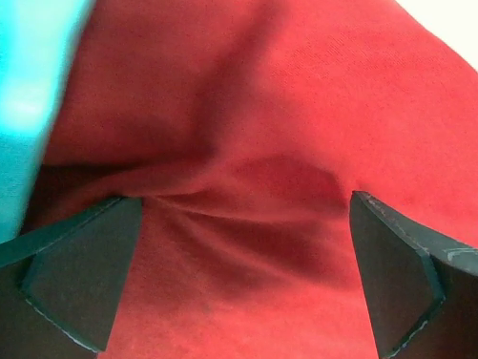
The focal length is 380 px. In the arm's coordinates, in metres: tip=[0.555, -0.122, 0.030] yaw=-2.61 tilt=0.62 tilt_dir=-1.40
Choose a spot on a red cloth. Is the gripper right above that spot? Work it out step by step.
Red cloth: pixel (252, 85)
Going straight down, the gripper lands at: (243, 198)
Gap right in the image ≈ 0.004 m
Gap up in the image ≈ 0.044 m
Image right, in the arm's axes = (cos(yaw), sin(yaw)) = (cos(-2.61), sin(-2.61)) = (-0.862, -0.507)
Image up, in the arm's axes = (-sin(yaw), cos(yaw)) = (0.507, -0.862)
Move = gap right * image right + gap up * image up = 0.004 * (-0.862, -0.507) + 0.044 * (0.507, -0.862) = (0.019, -0.040) m
New position = tip + move = (0.555, -0.122) + (0.019, -0.040) = (0.574, -0.162) m
Distance to move = sqrt(0.019^2 + (-0.040)^2) = 0.044 m
Lined up (within 0.02 m)? 0.044 >= 0.02, so no
